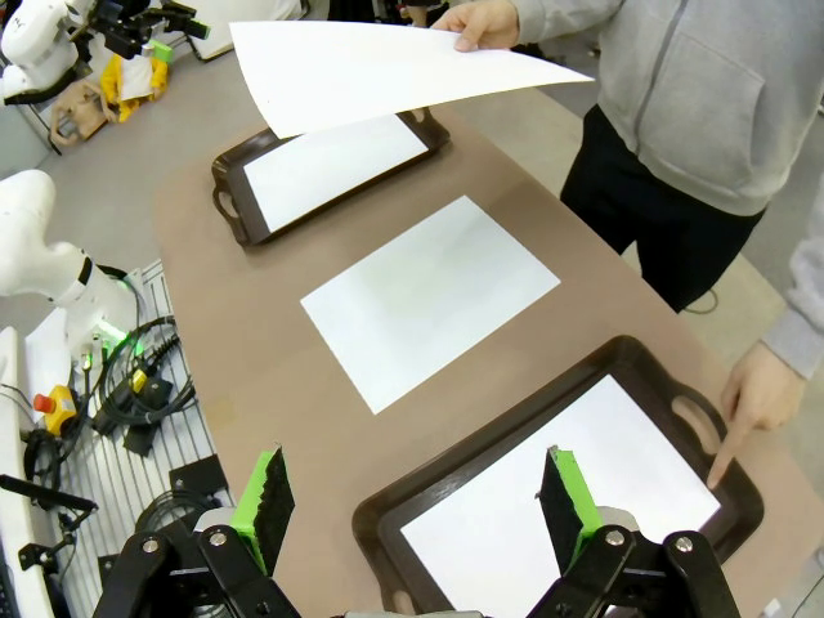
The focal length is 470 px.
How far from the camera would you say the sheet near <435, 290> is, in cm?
Roughly 62.2 centimeters.
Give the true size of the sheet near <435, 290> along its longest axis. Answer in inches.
around 11.5 inches
